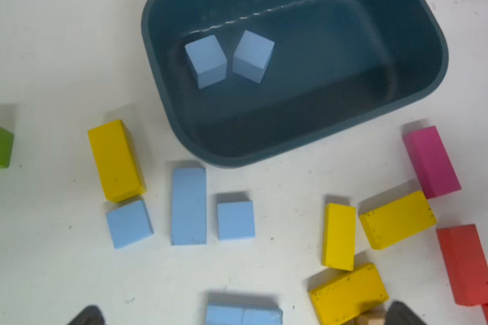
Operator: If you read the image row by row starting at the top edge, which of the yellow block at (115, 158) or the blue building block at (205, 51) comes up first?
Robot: the blue building block
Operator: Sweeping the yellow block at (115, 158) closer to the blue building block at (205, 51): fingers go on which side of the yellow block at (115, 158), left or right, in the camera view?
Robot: left
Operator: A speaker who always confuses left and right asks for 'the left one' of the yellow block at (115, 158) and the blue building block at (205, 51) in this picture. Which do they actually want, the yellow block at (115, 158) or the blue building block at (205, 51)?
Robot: the blue building block
